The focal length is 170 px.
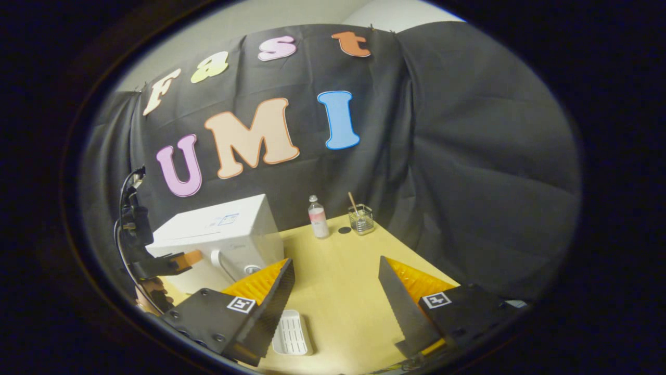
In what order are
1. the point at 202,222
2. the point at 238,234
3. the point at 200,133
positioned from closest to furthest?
the point at 238,234
the point at 202,222
the point at 200,133

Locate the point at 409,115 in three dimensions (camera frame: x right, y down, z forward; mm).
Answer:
(394, -450, 724)

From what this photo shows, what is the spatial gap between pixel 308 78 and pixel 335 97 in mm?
166

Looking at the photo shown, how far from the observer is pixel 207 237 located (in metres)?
0.281

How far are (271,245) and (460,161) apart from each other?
0.808 metres

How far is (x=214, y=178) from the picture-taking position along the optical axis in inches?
23.28

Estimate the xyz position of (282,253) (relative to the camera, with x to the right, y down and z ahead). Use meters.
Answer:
(-0.181, 0.248, 0.546)

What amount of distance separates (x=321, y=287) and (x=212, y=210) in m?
0.442

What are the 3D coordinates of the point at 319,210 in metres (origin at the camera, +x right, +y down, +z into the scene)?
(-0.052, 0.079, 0.632)

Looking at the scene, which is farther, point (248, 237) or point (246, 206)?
point (246, 206)

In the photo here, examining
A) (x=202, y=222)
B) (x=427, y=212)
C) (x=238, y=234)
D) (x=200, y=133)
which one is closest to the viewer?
(x=238, y=234)

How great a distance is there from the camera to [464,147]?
52.0 centimetres

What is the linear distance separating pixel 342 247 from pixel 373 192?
0.381 meters

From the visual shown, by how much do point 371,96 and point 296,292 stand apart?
0.934 m

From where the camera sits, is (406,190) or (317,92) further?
(406,190)

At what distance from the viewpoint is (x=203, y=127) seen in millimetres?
500

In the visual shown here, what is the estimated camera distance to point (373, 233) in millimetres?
627

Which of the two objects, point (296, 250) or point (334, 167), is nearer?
point (296, 250)

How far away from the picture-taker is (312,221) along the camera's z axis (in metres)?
0.639

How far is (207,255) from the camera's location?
27.4cm

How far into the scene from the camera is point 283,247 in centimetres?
60.5

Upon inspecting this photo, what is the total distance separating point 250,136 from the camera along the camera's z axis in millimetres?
585

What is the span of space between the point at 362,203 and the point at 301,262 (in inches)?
17.80
